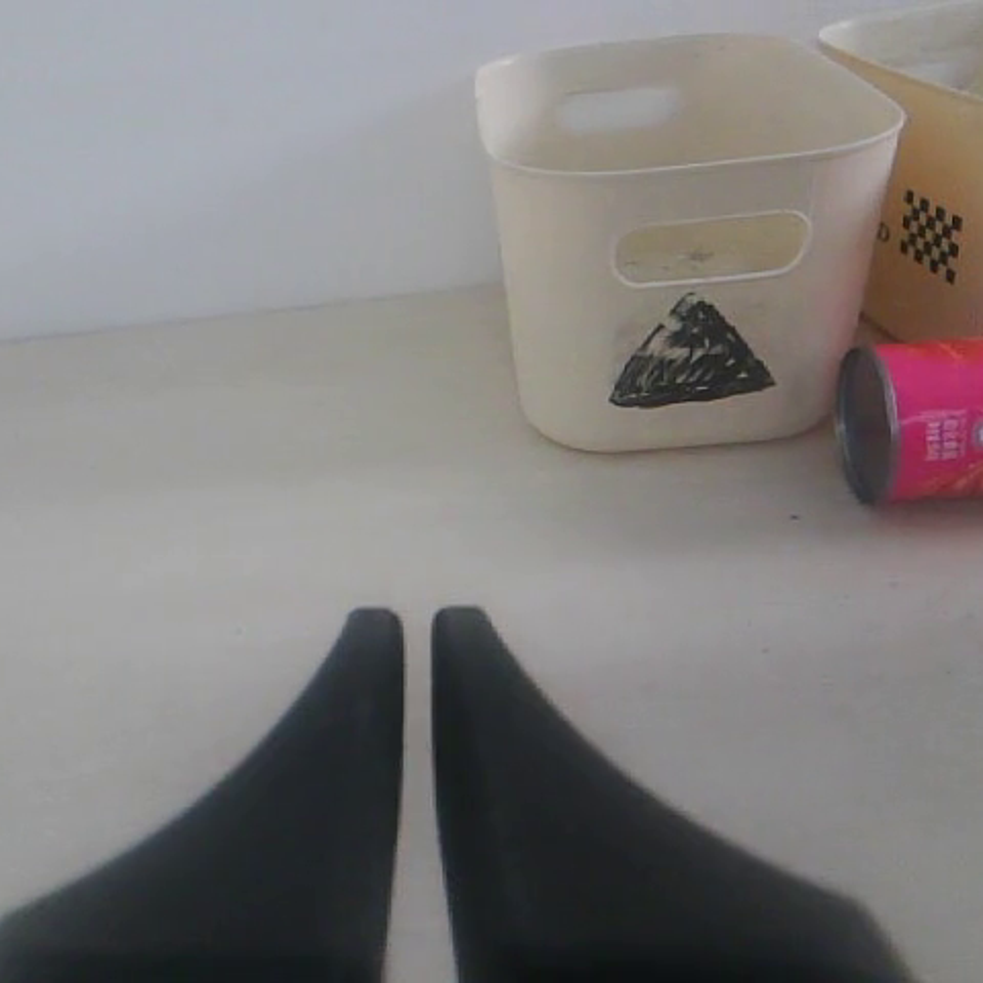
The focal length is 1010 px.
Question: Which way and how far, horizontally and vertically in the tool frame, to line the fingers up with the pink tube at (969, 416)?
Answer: Right 7.7in, then down 1.8in.

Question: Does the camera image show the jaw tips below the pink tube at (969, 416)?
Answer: Yes.

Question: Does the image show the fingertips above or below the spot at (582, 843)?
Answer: Above.

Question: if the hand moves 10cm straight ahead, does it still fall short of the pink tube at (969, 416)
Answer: Yes.

